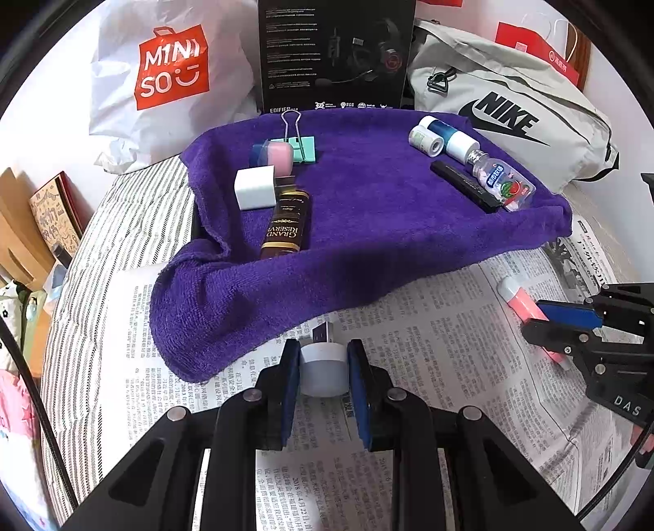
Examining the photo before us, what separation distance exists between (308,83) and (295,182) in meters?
0.200

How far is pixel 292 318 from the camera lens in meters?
0.130

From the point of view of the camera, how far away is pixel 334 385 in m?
0.105

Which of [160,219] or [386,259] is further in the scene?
[160,219]

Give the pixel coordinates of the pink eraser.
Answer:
(276, 155)

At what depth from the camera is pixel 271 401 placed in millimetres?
73

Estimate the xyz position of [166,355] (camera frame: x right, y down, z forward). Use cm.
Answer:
(-7.7, 3.5, 10.2)

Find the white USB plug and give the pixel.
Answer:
[323,368]

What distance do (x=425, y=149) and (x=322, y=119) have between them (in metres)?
0.119

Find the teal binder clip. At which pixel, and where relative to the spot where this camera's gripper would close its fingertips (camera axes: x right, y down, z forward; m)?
(301, 145), offset (-0.020, -0.163, 0.076)

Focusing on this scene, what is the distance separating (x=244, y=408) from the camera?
0.223ft

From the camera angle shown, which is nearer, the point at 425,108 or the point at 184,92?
the point at 184,92

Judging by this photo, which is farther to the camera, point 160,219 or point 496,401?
point 160,219

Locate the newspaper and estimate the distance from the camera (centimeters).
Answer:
[429,347], 12.9 centimeters

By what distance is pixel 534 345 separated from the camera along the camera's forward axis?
12.4 centimetres

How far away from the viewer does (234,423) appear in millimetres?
61

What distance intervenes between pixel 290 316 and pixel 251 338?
24 millimetres

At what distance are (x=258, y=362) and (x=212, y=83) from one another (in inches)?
11.05

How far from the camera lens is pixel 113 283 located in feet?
0.480

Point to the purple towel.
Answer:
[368, 229]

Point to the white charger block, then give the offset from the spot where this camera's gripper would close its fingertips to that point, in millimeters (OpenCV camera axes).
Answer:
(256, 188), offset (-47, -101, 32)

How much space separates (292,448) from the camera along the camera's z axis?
3.86 inches

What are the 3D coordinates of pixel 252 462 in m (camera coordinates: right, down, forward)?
(-0.019, 0.048, 0.052)
